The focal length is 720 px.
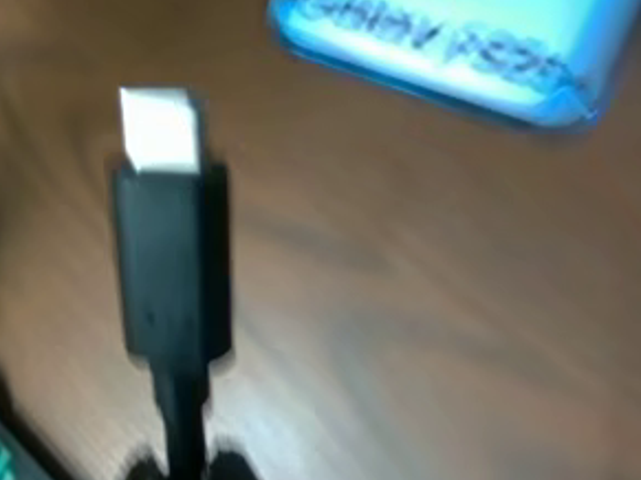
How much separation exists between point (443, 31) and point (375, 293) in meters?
0.203

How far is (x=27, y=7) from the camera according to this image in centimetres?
43.9

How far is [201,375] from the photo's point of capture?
0.291ft

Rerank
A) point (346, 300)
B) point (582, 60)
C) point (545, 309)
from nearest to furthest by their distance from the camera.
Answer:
point (582, 60), point (545, 309), point (346, 300)

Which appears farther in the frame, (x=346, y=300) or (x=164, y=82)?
(x=164, y=82)

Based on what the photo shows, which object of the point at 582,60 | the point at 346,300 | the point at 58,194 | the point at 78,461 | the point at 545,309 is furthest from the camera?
the point at 58,194

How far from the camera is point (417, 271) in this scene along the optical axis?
0.355 metres

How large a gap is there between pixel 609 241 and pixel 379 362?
111mm

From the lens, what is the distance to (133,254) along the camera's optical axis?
0.085 metres

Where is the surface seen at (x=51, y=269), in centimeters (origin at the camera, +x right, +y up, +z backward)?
(-16.1, -1.8, -40.9)

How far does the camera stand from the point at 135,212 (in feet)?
0.275

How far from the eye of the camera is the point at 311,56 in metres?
0.178

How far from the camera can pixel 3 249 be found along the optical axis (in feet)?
1.381

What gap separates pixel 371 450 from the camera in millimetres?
349

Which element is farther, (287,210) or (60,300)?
(60,300)

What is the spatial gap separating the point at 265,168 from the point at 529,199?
127mm

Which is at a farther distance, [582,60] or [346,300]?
[346,300]

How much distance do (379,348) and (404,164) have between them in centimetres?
9.0

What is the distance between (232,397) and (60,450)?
11.3 centimetres

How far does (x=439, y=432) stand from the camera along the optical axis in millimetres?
343

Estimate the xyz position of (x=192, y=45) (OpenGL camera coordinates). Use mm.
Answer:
(-73, 111, -402)

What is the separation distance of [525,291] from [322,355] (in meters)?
0.096

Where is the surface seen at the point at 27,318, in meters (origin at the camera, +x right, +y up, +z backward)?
(-0.177, -0.048, -0.410)
